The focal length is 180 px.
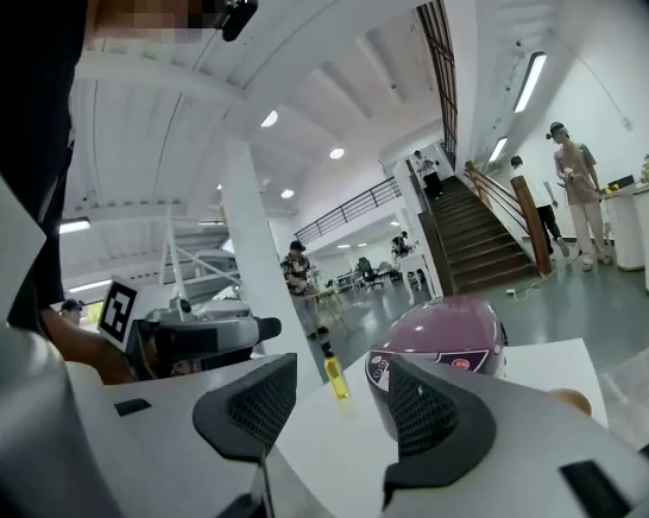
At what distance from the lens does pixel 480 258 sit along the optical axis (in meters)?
2.193

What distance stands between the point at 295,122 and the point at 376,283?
19.899ft

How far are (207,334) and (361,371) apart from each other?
0.672m

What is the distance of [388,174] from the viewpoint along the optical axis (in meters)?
6.463

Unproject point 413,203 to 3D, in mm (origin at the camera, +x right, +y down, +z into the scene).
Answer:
(1251, -805, 2338)

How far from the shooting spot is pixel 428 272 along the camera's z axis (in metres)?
2.380

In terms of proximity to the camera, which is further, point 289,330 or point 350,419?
point 289,330

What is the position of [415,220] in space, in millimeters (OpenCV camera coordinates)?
(1271, -558, 2322)

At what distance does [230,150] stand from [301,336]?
5.601 feet

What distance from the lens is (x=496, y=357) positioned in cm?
17.3

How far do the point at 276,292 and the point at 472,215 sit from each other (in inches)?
156.28

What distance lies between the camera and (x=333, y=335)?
9.157 feet

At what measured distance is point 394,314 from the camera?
2674 millimetres

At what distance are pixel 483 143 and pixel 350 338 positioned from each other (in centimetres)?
450.9

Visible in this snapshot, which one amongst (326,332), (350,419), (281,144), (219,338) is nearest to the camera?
(219,338)

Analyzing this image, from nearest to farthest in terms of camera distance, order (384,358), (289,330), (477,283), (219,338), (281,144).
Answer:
(219,338), (384,358), (289,330), (477,283), (281,144)

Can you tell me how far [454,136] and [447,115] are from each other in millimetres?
562

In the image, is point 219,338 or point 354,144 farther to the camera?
point 354,144

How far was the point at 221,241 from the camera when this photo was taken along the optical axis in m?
1.796

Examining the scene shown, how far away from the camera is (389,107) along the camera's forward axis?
5495mm

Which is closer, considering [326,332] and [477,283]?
[477,283]

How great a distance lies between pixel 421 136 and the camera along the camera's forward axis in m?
5.470

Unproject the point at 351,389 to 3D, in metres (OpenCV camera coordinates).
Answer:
(0.086, 0.449, 0.525)
